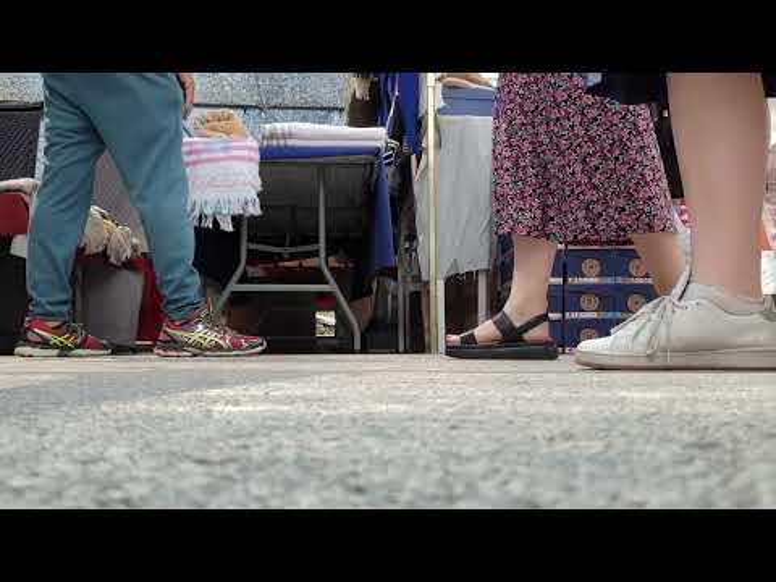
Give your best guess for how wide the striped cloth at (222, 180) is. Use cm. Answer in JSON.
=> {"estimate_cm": 24}
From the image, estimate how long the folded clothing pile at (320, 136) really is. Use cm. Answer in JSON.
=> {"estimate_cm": 44}
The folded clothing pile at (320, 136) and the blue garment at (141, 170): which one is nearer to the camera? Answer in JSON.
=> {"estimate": "blue garment"}
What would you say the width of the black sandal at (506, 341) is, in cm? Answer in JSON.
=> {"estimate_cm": 11}
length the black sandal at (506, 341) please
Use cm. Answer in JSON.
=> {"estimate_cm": 25}
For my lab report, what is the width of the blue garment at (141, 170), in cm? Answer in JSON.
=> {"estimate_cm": 39}
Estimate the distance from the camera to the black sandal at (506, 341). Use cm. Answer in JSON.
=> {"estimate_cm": 278}
